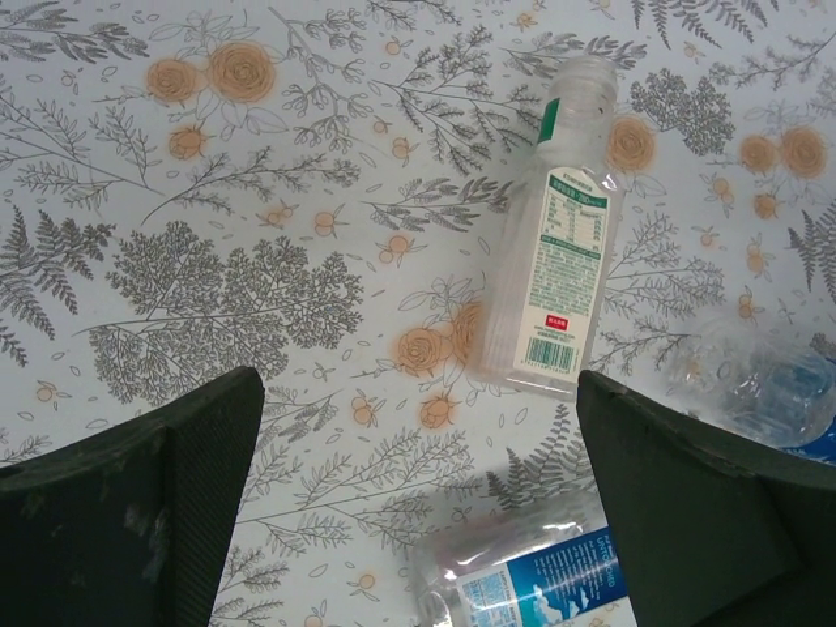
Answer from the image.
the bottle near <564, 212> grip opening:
6.0 cm
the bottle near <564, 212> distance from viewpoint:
27.9 cm
